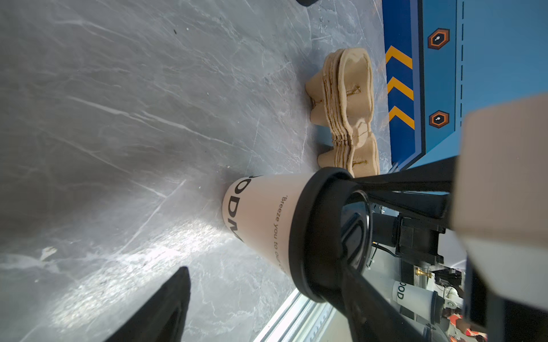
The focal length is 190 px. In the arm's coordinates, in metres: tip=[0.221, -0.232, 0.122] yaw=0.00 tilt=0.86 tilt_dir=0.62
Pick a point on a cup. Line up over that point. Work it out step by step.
Cup: at (267, 213)
Going straight down, the gripper lands at: (185, 226)
Error right in the image: about 0.030 m
Error up in the image: about 0.019 m
Image right, in the arm's axes = (cos(yaw), sin(yaw)) = (cos(0.00), sin(0.00)) = (1.000, 0.000)
Image up, in the arm's axes = (-sin(yaw), cos(yaw)) = (0.000, 1.000)
Move = error right * image right + error up * image up = 0.030 * (1.000, 0.000) + 0.019 * (0.000, 1.000) = (0.030, 0.019) m
Target = tip + move = (0.221, -0.232) + (0.030, 0.019) = (0.251, -0.213) m
Distance to move = sqrt(0.030^2 + 0.019^2) = 0.036 m
Lined up already (within 0.02 m)? 0.036 >= 0.02, so no
